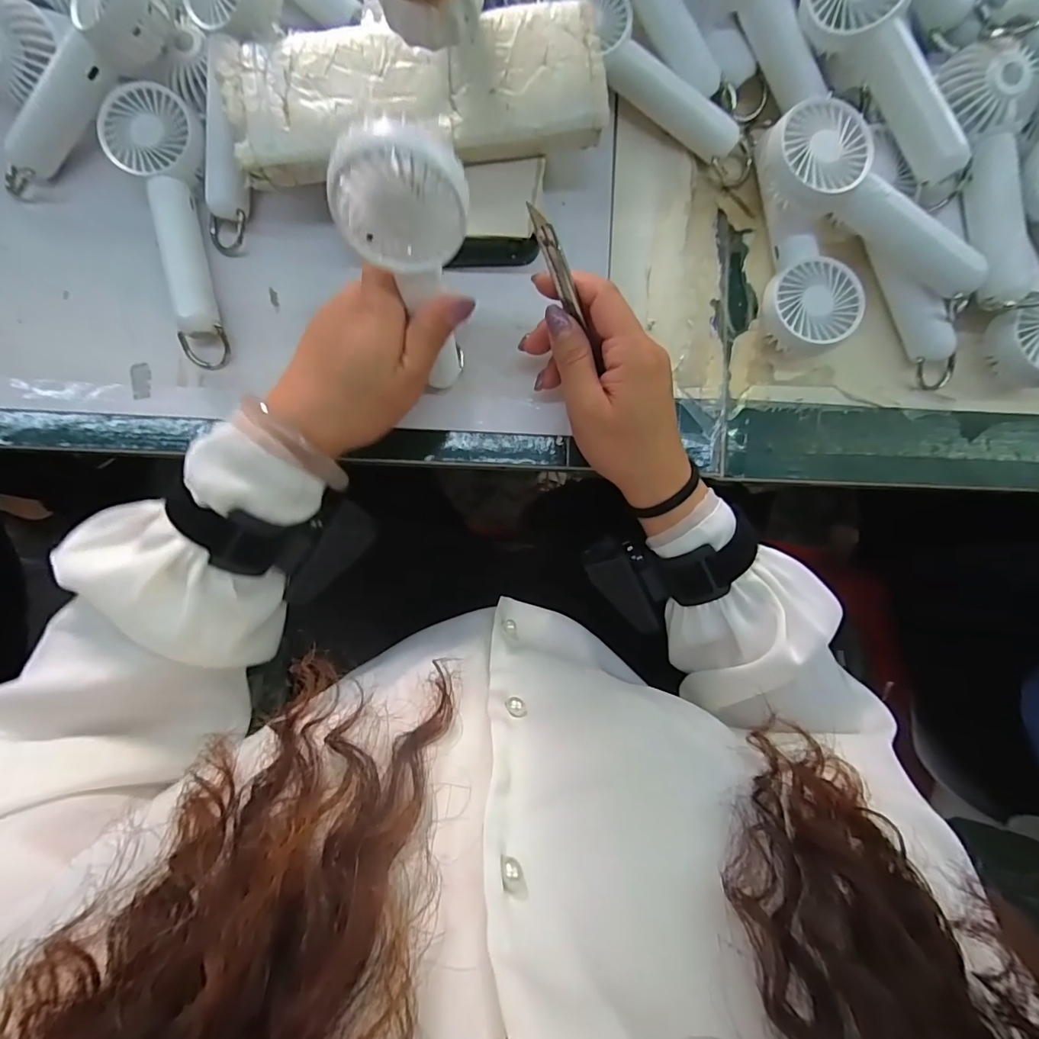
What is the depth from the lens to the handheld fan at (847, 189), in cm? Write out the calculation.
Edges: (789, 110), (951, 298)
Actual size parallel to the image plane ~ 14.6 cm
Apparent size = sqrt((951 - 789)**2 + (298 - 110)**2) = 248 px
Focal length ~ 490 px
Depth = focal length * actual size / apparent size = 490 * 14.6 / 248 = 28.8 cm
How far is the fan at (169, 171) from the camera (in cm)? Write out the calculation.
Edges: (120, 85), (229, 359)
Actual size parallel to the image plane ~ 18.7 cm
Apparent size = sqrt((229 - 120)**2 + (359 - 85)**2) = 295 px
Depth = focal length * actual size / apparent size = 490 * 18.7 / 295 = 31.1 cm
